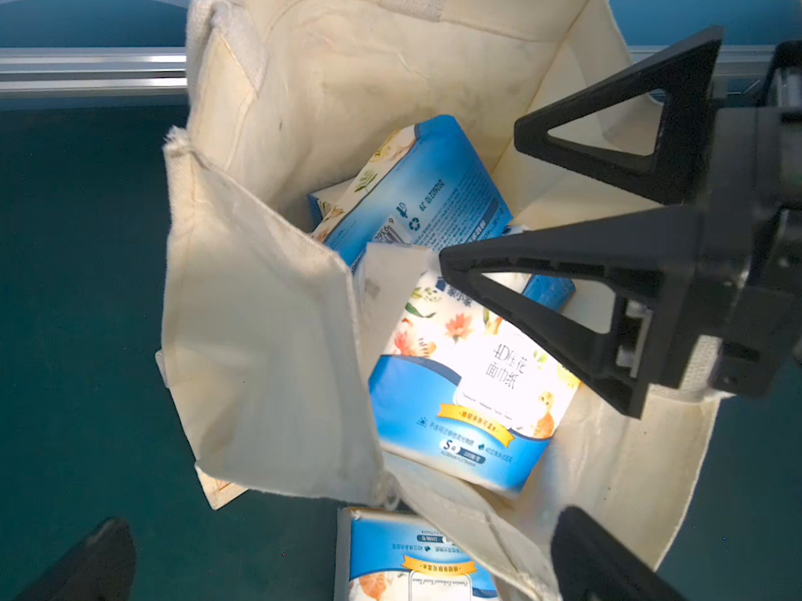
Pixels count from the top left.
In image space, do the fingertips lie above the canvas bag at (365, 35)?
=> No.
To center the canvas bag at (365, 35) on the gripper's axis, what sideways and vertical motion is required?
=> Right 1.5 centimeters / up 9.0 centimeters.
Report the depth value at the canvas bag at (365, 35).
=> 25.3 centimeters.
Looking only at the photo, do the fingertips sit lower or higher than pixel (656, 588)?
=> Higher.
